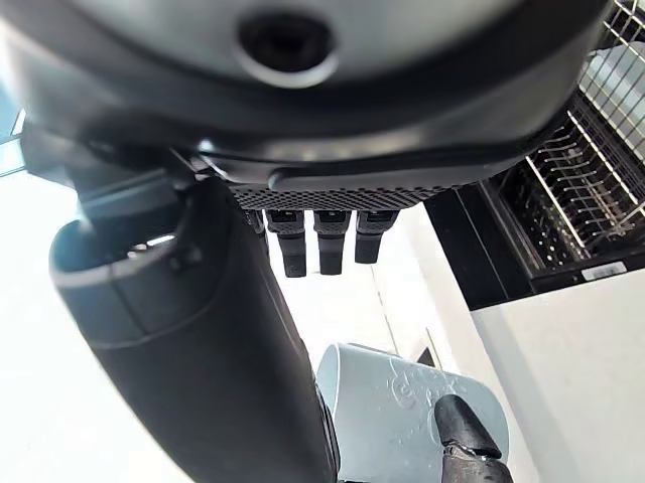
Pick the farther one: pixel (352,26) or pixel (304,378). Answer: pixel (304,378)
Pick the farther one: pixel (635,131) or pixel (238,423). Answer: pixel (635,131)
Pick the farther one: pixel (271,312) or pixel (317,450). Answer: pixel (317,450)
For this image, determine the depth of pixel (571,393). In inches, please. Roughly is fine. Answer: 13
Next, the distance between pixel (271,312) and pixel (238,423). In inches, please. Roughly is fine. Answer: 1
